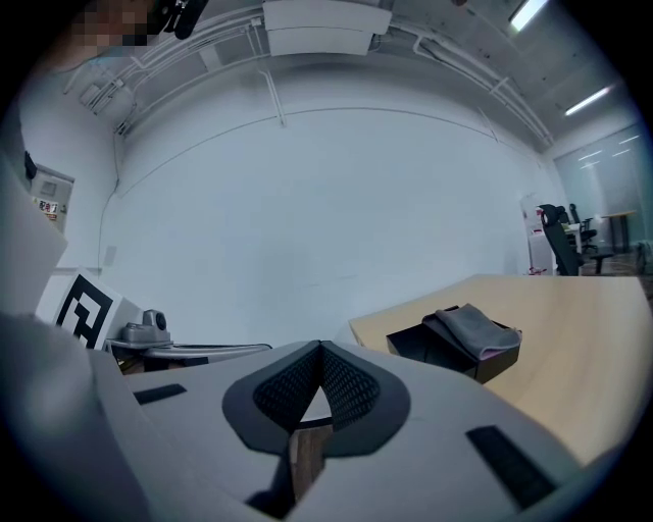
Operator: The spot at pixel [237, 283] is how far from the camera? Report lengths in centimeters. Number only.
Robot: 72.8
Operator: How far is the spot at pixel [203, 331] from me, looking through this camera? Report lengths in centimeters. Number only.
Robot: 69.9
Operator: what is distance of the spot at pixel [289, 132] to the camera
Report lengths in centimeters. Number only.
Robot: 78.6
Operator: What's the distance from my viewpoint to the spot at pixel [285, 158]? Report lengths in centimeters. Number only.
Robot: 77.5
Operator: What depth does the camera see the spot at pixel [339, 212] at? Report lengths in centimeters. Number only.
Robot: 77.7
